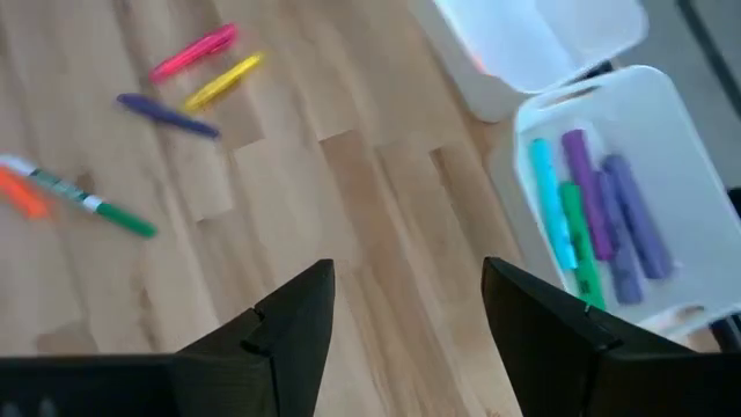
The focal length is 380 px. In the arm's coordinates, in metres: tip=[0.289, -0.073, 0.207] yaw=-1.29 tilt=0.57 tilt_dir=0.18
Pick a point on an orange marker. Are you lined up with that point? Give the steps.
Orange marker: at (27, 200)
Going straight down, the gripper lands at: (372, 283)
Gap right in the picture: about -0.279 m
Gap up in the picture: about 0.063 m
Picture right, in the arm's axes = (cos(yaw), sin(yaw)) = (cos(-1.29), sin(-1.29)) = (0.277, -0.961)
Picture up, in the arm's axes = (-sin(yaw), cos(yaw)) = (0.961, 0.277)
Move = gap right * picture right + gap up * picture up = -0.279 * (0.277, -0.961) + 0.063 * (0.961, 0.277) = (-0.017, 0.286) m
Target = tip + move = (0.289, -0.073) + (-0.017, 0.286) = (0.272, 0.213) m
Distance to move = sqrt((-0.017)^2 + 0.286^2) = 0.287 m
Lined up (within 0.02 m)? 0.287 >= 0.02, so no
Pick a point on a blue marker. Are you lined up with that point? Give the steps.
Blue marker: at (551, 207)
Going straight down, the gripper lands at: (372, 283)
Gap right in the picture: about 0.157 m
Gap up in the picture: about 0.066 m
Picture right, in the arm's axes = (cos(yaw), sin(yaw)) = (cos(-1.29), sin(-1.29)) = (0.277, -0.961)
Picture up, in the arm's axes = (-sin(yaw), cos(yaw)) = (0.961, 0.277)
Move = gap right * picture right + gap up * picture up = 0.157 * (0.277, -0.961) + 0.066 * (0.961, 0.277) = (0.107, -0.133) m
Target = tip + move = (0.289, -0.073) + (0.107, -0.133) = (0.396, -0.206) m
Distance to move = sqrt(0.107^2 + (-0.133)^2) = 0.171 m
Lined up (within 0.02 m)? 0.171 >= 0.02, so no
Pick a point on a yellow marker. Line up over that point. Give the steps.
Yellow marker: at (233, 75)
Going straight down, the gripper lands at: (372, 283)
Gap right in the picture: about -0.127 m
Gap up in the picture: about 0.180 m
Picture right, in the arm's axes = (cos(yaw), sin(yaw)) = (cos(-1.29), sin(-1.29)) = (0.277, -0.961)
Picture up, in the arm's axes = (-sin(yaw), cos(yaw)) = (0.961, 0.277)
Move = gap right * picture right + gap up * picture up = -0.127 * (0.277, -0.961) + 0.180 * (0.961, 0.277) = (0.138, 0.172) m
Target = tip + move = (0.289, -0.073) + (0.138, 0.172) = (0.427, 0.099) m
Distance to move = sqrt(0.138^2 + 0.172^2) = 0.221 m
Lined up already (within 0.02 m)? 0.221 >= 0.02, so no
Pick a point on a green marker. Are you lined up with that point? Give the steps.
Green marker: at (16, 163)
Going straight down, the gripper lands at: (372, 283)
Gap right in the picture: about -0.292 m
Gap up in the picture: about 0.094 m
Picture right, in the arm's axes = (cos(yaw), sin(yaw)) = (cos(-1.29), sin(-1.29)) = (0.277, -0.961)
Picture up, in the arm's axes = (-sin(yaw), cos(yaw)) = (0.961, 0.277)
Move = gap right * picture right + gap up * picture up = -0.292 * (0.277, -0.961) + 0.094 * (0.961, 0.277) = (0.009, 0.307) m
Target = tip + move = (0.289, -0.073) + (0.009, 0.307) = (0.298, 0.234) m
Distance to move = sqrt(0.009^2 + 0.307^2) = 0.307 m
Lined up (within 0.02 m)? 0.307 >= 0.02, so no
